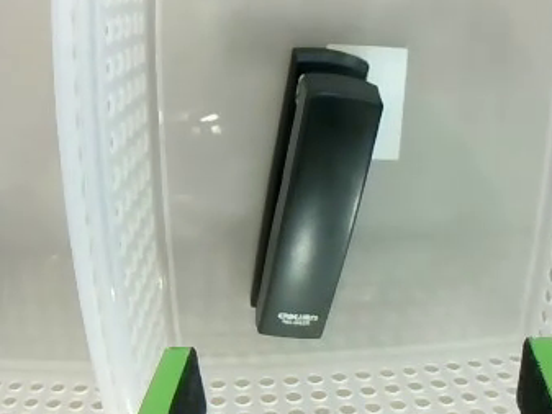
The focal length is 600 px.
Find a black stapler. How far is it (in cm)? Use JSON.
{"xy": [316, 213], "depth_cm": 21.6}
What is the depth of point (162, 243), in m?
0.26
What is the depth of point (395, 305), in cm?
28.9
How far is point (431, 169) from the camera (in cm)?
27.0
